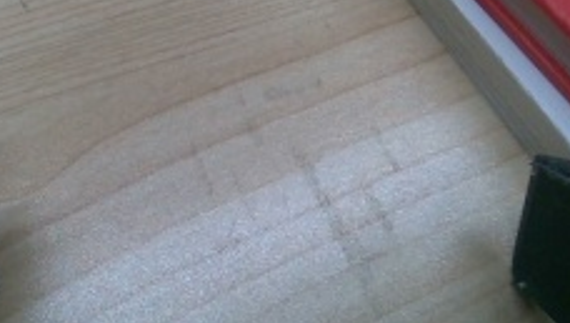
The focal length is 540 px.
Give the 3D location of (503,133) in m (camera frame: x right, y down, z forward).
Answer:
(0.043, -0.006, 0.117)

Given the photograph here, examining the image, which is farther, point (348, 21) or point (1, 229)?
point (348, 21)

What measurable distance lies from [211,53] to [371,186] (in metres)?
0.043

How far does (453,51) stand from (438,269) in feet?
0.155

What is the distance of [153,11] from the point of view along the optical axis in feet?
0.388

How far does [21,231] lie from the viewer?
94 millimetres

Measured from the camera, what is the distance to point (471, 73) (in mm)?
120

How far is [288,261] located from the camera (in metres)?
0.100

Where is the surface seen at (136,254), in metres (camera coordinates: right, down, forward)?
(-0.027, 0.017, 0.096)

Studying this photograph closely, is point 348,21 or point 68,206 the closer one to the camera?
point 68,206

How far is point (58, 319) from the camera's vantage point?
0.089 metres

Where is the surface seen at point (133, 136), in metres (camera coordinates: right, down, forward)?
(-0.030, -0.005, 0.105)

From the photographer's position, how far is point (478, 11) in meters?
0.115

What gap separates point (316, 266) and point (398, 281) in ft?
0.048

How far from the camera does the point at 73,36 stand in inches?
4.44

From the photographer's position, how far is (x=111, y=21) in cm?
11.6

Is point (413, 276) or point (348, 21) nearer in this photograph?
point (413, 276)

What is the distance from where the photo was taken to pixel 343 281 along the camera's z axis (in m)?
0.100

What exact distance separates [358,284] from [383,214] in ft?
0.047

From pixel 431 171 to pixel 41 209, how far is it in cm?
7.5

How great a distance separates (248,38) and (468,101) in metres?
0.047
